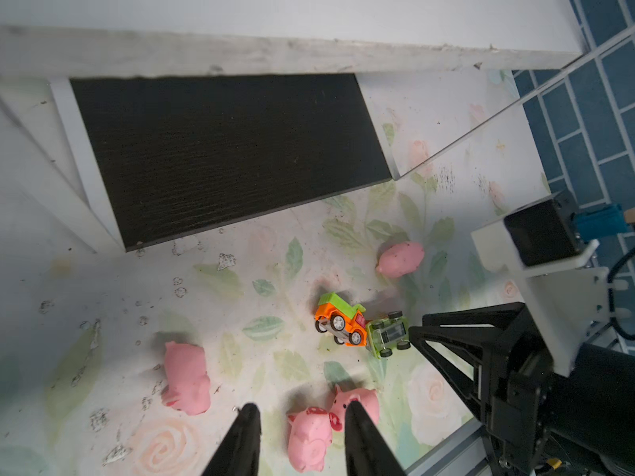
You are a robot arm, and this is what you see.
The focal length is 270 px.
Looking at the surface at (316,249) and the surface at (91,219), what sits nearer the lens is the surface at (91,219).
Between the surface at (310,266) and the surface at (162,280), the one more in the foreground is the surface at (162,280).
Judging by eye, the surface at (110,185) is 7 inches from the camera.
Between the surface at (162,280) and the surface at (314,140), the distance is 7 inches.
Out of the surface at (212,362) and the surface at (314,140), closest to the camera is the surface at (212,362).
The 3D distance between the surface at (310,266) and the surface at (91,219) comes to 7 inches.
